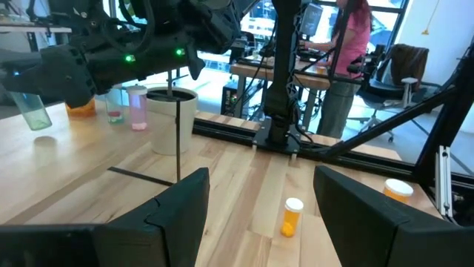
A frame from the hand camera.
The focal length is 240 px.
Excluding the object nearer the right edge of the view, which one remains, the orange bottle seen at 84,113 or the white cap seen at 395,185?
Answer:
the orange bottle
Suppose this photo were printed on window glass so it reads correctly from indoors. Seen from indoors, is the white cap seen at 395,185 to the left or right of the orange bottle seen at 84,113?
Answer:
right
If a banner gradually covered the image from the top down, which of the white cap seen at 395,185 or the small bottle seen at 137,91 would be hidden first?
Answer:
the small bottle
